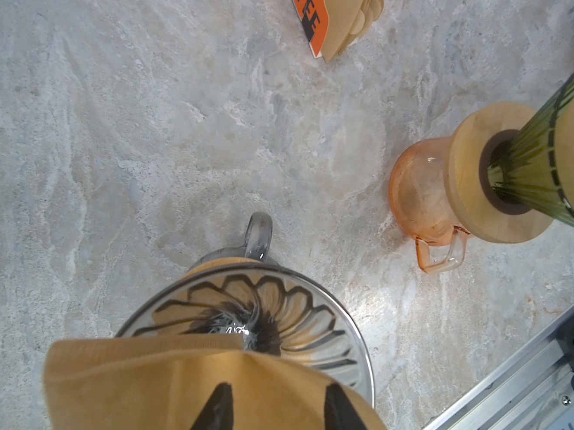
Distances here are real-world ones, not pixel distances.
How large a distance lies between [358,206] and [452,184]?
4.03 inches

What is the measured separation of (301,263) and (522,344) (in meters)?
0.276

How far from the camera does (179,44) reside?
286 mm

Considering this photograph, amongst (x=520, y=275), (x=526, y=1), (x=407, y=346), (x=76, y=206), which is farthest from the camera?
(x=526, y=1)

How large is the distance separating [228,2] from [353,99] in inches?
6.02

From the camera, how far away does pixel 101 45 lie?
0.893 feet

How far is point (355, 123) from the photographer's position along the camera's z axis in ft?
1.028

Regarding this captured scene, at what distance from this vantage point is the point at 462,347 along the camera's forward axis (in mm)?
317

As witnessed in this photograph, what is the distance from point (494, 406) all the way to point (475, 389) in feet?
0.100

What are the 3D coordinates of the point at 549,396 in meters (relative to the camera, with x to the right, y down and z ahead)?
(0.303, 0.197, 0.331)

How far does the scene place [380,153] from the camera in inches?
12.44

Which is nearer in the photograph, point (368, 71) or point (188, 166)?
point (188, 166)

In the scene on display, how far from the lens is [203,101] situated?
0.286m

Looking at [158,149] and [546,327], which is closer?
[158,149]

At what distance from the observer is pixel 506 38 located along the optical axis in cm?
35.6

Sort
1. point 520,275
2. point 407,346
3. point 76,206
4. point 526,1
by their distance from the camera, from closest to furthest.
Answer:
1. point 76,206
2. point 407,346
3. point 520,275
4. point 526,1

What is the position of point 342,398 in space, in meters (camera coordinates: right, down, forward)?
(0.016, 0.050, 0.081)

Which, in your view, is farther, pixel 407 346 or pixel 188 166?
pixel 407 346

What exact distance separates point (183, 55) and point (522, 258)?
42.2cm

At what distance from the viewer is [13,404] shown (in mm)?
235

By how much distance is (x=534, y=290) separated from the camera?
33.9 centimetres

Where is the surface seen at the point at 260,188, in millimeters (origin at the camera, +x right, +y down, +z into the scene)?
(-27, -24, 289)

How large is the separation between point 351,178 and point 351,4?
0.147 meters
